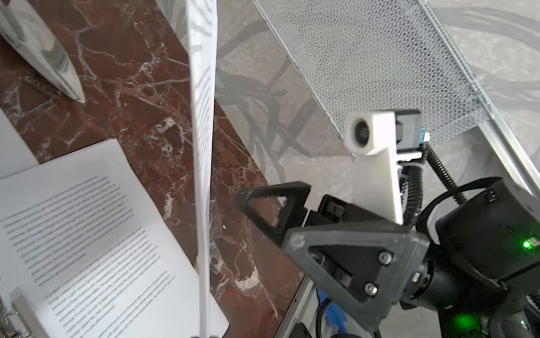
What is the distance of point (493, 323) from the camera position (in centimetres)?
29.0

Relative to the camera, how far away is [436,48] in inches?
21.50

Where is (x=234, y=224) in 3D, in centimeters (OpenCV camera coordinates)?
(-6.7, 9.3, 54.4)

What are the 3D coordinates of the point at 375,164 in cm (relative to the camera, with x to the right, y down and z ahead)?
(7.9, -0.2, 26.8)

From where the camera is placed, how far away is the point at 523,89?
559mm

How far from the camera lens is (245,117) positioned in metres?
0.72

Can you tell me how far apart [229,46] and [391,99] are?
340 mm

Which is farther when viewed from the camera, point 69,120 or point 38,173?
point 69,120

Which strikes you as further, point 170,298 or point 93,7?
point 93,7

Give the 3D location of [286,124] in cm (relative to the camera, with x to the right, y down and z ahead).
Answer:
(2.8, -8.9, 69.3)

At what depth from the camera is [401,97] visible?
590 mm

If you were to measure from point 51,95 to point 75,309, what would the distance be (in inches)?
10.22

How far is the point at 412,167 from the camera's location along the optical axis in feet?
0.90

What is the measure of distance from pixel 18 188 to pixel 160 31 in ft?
1.48

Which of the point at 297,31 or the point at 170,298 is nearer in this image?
the point at 170,298

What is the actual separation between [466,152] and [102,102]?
60.6 cm

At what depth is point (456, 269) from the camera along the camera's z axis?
300mm

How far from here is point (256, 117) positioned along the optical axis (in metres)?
0.71

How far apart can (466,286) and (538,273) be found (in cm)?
4.9

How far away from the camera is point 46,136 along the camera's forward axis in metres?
0.33

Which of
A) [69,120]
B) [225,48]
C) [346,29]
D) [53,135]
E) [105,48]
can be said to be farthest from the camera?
[225,48]

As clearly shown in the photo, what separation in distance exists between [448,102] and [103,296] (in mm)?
571

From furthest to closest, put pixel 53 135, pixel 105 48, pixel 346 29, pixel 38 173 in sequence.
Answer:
pixel 346 29, pixel 105 48, pixel 53 135, pixel 38 173
